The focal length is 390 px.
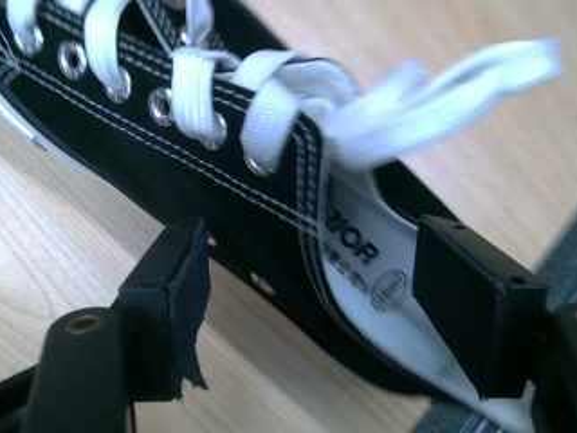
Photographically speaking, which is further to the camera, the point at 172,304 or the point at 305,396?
the point at 305,396

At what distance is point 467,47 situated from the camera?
0.196 meters

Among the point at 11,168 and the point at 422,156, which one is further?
the point at 422,156

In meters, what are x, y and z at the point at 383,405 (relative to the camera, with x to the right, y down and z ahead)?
(0.041, 0.083, 0.172)

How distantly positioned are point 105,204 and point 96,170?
0.106 ft

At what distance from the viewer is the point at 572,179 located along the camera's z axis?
20.2 centimetres

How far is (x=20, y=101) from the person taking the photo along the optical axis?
0.115 meters

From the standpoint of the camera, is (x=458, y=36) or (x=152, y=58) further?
(x=458, y=36)

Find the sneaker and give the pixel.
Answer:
[240,181]

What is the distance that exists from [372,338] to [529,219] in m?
0.133

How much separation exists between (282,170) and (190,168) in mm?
27

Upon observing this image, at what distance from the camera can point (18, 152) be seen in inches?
5.93

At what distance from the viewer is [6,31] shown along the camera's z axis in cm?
11.4

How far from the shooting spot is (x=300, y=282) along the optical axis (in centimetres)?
12.7

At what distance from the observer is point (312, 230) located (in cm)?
11.4

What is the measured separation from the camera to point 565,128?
0.668 feet

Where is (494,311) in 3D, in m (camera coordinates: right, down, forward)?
(0.036, 0.017, 0.069)

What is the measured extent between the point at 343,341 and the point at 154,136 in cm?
9.2
